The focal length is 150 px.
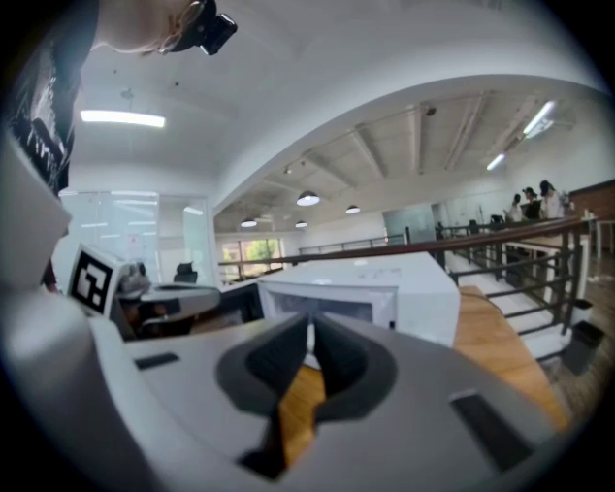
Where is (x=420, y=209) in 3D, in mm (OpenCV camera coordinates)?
(3666, -1182, 3950)

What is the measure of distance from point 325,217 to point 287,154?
4.126 metres

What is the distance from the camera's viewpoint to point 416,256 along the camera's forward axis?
1.100ft

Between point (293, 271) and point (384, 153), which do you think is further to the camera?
point (384, 153)

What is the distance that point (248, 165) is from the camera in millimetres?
1862

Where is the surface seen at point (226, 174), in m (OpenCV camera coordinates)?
(-1.548, -1.358, 2.408)

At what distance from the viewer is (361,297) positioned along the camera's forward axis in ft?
0.760

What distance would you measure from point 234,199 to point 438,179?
5.682 m

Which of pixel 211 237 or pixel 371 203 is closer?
pixel 211 237

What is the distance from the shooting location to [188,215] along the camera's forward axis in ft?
8.575

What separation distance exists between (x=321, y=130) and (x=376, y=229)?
4.351m

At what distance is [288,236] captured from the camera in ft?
18.418

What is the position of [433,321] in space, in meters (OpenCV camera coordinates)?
(0.159, 0.098, 0.140)

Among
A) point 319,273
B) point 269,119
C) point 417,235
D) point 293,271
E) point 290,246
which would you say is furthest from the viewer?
point 290,246

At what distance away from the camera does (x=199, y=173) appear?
2502 mm

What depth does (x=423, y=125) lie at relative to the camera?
2095mm

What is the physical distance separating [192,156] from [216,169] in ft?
2.001

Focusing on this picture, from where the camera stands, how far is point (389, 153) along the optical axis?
11.087 feet

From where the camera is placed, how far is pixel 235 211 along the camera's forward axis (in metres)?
5.075

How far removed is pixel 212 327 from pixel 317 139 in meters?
1.613

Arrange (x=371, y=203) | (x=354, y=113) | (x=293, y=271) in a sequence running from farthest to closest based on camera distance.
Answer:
(x=371, y=203) → (x=354, y=113) → (x=293, y=271)

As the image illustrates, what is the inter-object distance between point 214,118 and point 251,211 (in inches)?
144.31

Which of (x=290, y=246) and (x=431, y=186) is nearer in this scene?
(x=431, y=186)
